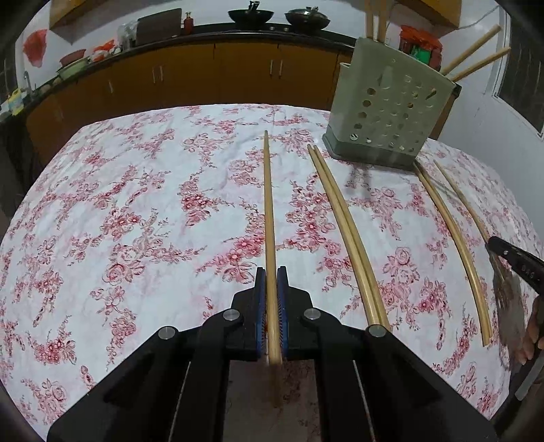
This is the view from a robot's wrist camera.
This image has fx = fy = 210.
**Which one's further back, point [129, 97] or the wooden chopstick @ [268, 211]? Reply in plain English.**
Point [129, 97] is more distant.

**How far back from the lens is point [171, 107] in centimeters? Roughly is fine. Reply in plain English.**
I'd say 116 cm.

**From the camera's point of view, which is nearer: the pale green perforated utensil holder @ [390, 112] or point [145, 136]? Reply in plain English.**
The pale green perforated utensil holder @ [390, 112] is nearer.

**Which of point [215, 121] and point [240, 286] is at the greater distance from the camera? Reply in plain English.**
Point [215, 121] is the more distant one.

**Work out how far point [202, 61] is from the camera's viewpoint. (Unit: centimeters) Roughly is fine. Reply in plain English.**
It's 95 cm away.

